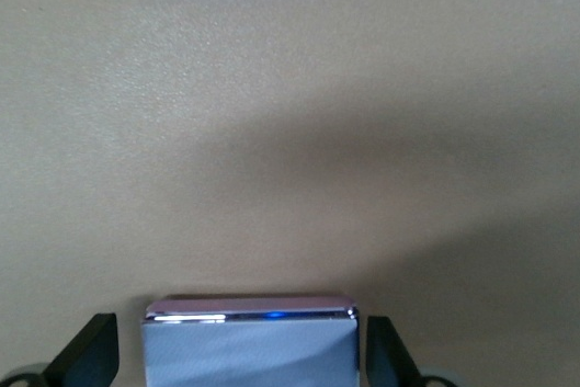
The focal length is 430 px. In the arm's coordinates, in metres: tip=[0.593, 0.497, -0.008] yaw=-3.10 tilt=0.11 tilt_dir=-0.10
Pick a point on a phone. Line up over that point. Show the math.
Phone: at (250, 368)
Going straight down, the gripper lands at: (246, 327)
Offset right in the image ~ 0.005 m
Offset up in the image ~ -0.005 m
Image right, in the arm's axes = (cos(yaw), sin(yaw)) = (cos(-3.10), sin(-3.10)) = (-0.999, -0.042)
Image up, in the arm's axes = (-sin(yaw), cos(yaw)) = (0.042, -0.999)
Move = offset right * image right + offset up * image up = 0.005 * (-0.999, -0.042) + (-0.005) * (0.042, -0.999) = (-0.005, 0.005) m
New position = tip + move = (0.593, 0.497) + (-0.005, 0.005) = (0.588, 0.502) m
Distance to move = sqrt((-0.005)**2 + 0.005**2) = 0.007 m
Lined up already (within 0.02 m)? 0.007 < 0.02, so yes
